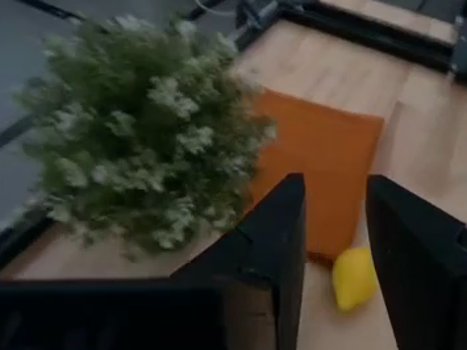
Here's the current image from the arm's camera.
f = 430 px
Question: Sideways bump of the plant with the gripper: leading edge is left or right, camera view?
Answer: Left

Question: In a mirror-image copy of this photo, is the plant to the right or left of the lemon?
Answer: Right

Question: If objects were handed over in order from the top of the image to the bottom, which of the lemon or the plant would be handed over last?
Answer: The lemon

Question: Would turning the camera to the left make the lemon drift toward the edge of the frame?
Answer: Yes

